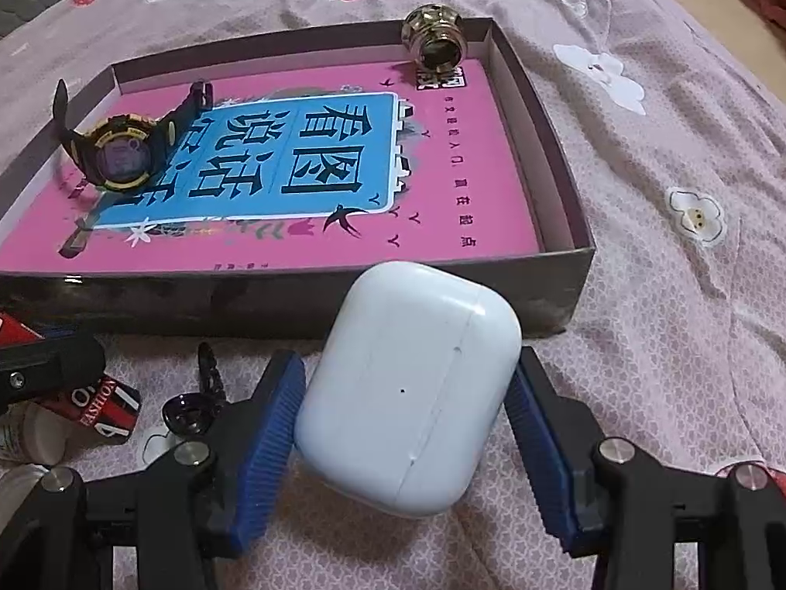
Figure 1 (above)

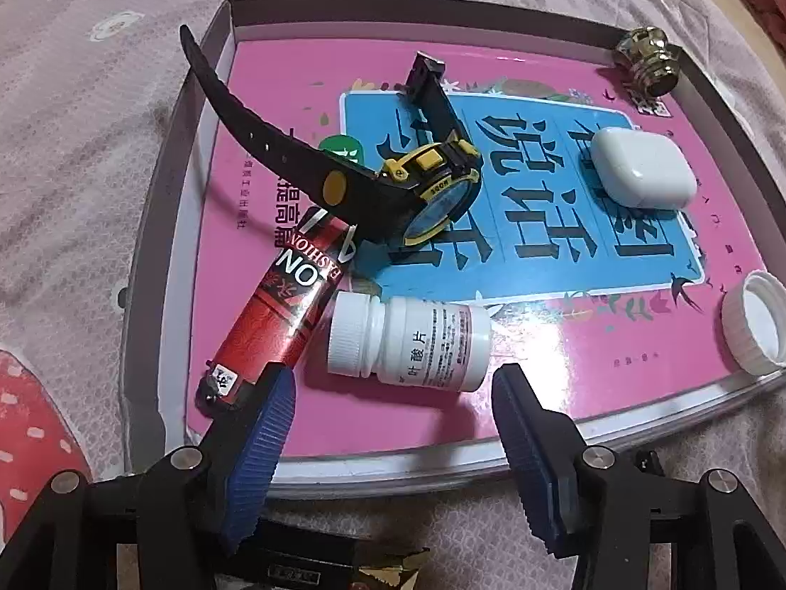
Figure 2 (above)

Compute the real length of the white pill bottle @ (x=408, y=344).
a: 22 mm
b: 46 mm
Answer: b
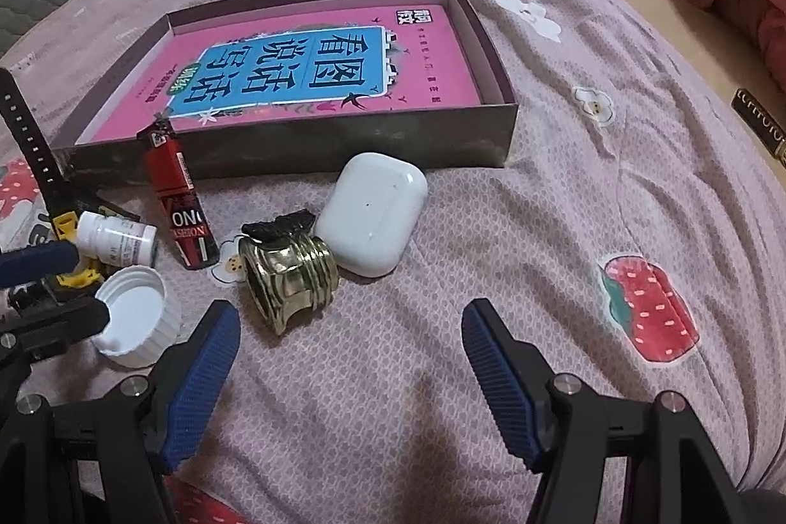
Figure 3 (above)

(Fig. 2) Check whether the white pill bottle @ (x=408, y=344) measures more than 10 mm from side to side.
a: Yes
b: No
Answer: a
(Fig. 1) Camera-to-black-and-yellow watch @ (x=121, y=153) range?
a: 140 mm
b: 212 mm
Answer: b
